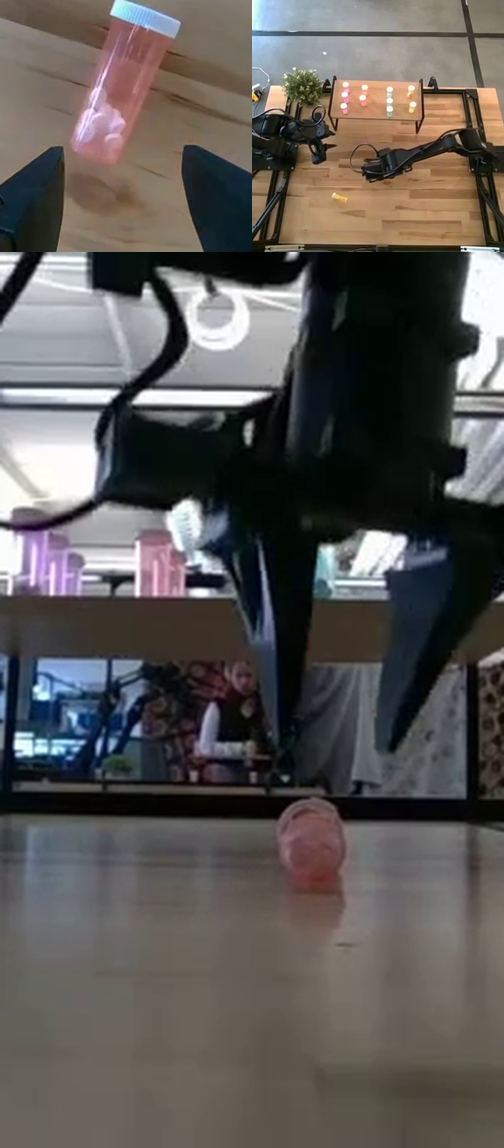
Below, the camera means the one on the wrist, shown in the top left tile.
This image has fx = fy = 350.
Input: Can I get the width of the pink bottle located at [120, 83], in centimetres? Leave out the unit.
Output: 2.4
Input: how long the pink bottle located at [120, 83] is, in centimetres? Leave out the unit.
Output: 6.8
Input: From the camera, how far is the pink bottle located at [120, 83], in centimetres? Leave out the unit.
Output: 14.6
